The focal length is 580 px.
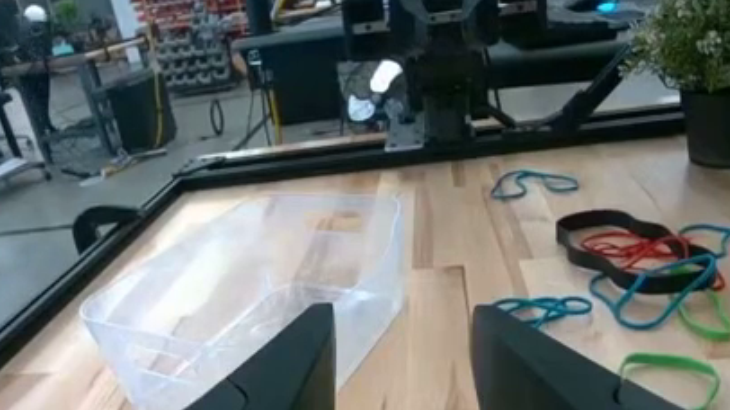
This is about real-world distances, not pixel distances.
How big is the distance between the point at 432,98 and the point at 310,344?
49.7 centimetres

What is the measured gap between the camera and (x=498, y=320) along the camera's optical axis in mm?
97

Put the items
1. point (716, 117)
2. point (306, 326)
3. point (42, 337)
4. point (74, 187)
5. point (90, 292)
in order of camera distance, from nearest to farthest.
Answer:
point (306, 326)
point (42, 337)
point (90, 292)
point (716, 117)
point (74, 187)

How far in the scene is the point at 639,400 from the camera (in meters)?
0.07

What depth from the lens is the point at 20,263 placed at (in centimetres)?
236.3

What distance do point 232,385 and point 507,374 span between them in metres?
0.04

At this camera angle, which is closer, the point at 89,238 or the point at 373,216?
the point at 373,216

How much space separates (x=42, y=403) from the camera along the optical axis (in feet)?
1.03

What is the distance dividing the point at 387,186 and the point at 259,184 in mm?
130

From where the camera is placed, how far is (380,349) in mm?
314

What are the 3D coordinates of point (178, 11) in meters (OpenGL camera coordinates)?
(-1.119, 1.157, -3.505)

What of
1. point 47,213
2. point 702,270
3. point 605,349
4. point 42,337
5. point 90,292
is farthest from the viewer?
point 47,213

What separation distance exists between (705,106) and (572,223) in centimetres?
16.9

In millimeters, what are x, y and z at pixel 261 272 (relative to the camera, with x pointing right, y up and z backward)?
(-72, -47, -399)

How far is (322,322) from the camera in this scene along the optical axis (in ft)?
0.32

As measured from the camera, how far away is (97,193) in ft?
9.52

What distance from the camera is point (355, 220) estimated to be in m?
0.45

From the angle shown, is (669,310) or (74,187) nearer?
(669,310)

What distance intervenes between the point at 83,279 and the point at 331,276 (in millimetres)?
196

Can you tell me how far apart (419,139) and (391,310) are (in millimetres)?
251

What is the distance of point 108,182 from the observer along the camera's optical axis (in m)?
3.00

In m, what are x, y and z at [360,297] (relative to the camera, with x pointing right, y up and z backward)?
(-0.003, -0.057, -0.358)
